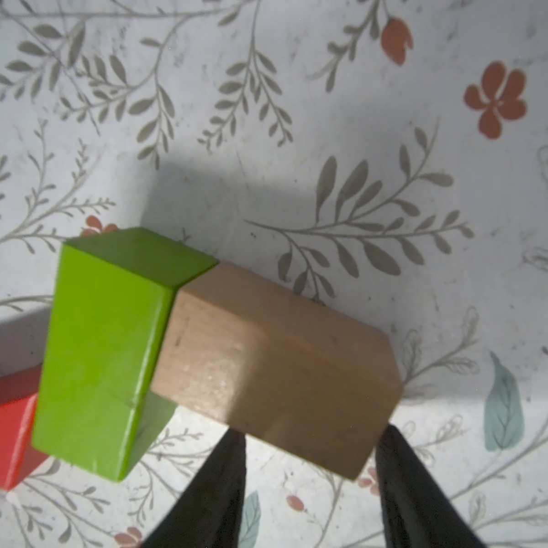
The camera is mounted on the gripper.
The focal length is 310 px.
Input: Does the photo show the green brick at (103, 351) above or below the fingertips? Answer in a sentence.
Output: The green brick at (103, 351) appears above the fingertips in the photo.
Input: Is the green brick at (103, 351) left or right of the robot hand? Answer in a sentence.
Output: The lateral correction needed for the green brick at (103, 351) is to the left.
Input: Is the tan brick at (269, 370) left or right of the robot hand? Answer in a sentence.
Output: The lateral correction needed for the tan brick at (269, 370) is to the left.
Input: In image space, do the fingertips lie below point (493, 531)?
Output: No.
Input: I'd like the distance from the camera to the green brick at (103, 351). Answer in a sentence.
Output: The green brick at (103, 351) is at a depth of 8.0 cm.
